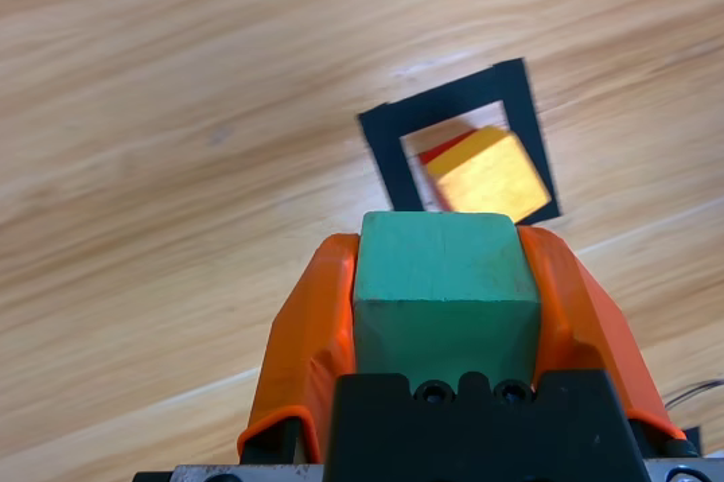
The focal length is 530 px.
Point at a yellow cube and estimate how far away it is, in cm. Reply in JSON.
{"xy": [487, 177], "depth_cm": 23.9}
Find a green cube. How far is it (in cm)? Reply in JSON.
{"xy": [443, 290], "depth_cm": 11.4}
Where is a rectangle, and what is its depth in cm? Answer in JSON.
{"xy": [386, 143], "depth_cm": 31.1}
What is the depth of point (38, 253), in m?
0.304
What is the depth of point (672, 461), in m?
0.073
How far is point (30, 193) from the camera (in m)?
0.294
